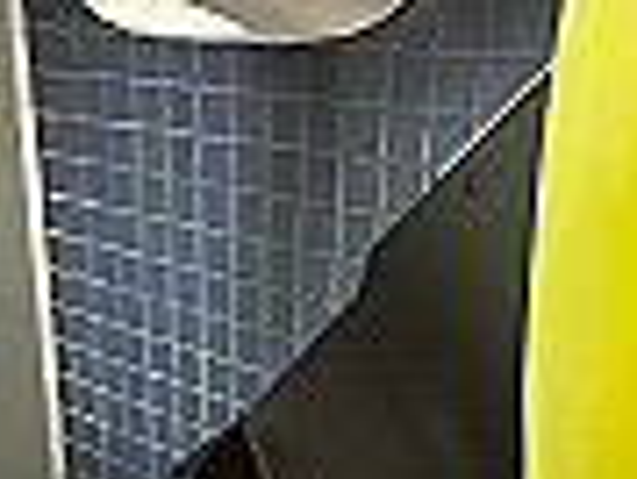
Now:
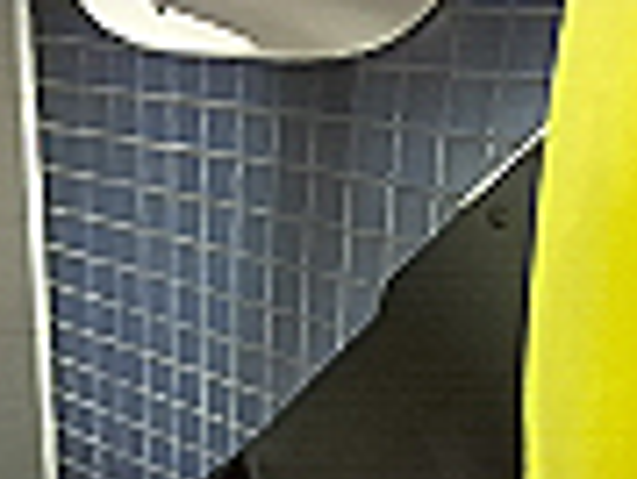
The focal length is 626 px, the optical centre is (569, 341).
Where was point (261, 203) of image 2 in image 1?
[254, 185]
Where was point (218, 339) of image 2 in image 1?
[217, 320]
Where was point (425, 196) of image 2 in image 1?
[413, 175]
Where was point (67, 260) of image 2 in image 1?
[67, 246]
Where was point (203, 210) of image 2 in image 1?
[197, 194]
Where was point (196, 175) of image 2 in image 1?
[189, 159]
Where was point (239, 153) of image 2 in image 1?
[232, 137]
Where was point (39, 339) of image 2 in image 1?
[41, 324]
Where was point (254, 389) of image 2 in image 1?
[253, 368]
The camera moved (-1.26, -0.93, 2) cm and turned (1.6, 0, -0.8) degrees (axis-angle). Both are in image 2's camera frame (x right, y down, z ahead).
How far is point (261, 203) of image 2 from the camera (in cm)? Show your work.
Match in image 1: (254, 185)
Lens distortion: small
Corrected for the turn = (254, 185) rotated by (-1.6, 0, 0.8) degrees = (258, 199)
Shift in y = 199 − 203 = -4 px, too small to triangulate
Depth by eye ≈ 66.2 cm
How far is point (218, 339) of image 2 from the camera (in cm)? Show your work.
Match in image 1: (217, 320)
Lens distortion: small
Corrected for the turn = (217, 320) rotated by (-1.6, 0, 0.8) degrees = (217, 333)
Shift in y = 333 − 339 = -6 px, too small to triangulate
Depth by eye ≈ 72.9 cm
